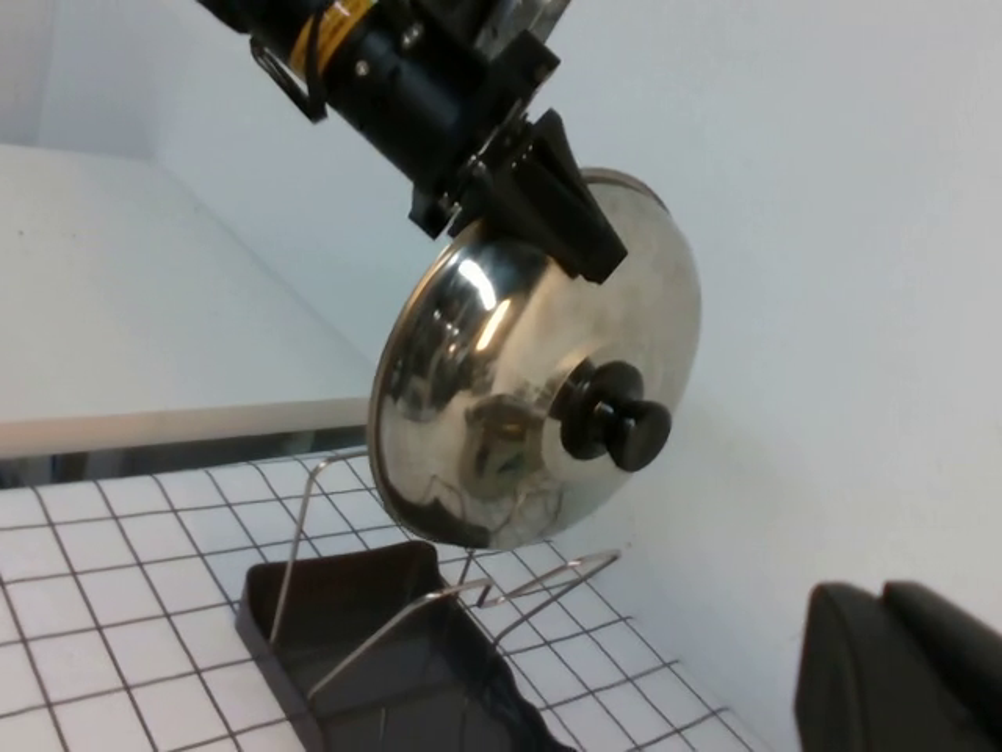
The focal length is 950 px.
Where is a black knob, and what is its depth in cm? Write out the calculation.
Pixel: (603, 414)
Edge pixels: (557, 399), (671, 429)
Apparent span = sqrt((671 - 557)**2 + (429 - 399)**2) = 118 px
True span ~ 5.4 cm
Distance = focal length * true span / apparent span = 950 * 5.4 / 118 = 43.5 cm
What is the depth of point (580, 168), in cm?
38.8
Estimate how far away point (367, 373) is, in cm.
90.9
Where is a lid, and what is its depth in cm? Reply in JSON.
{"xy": [529, 384], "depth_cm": 41.2}
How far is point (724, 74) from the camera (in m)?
0.659
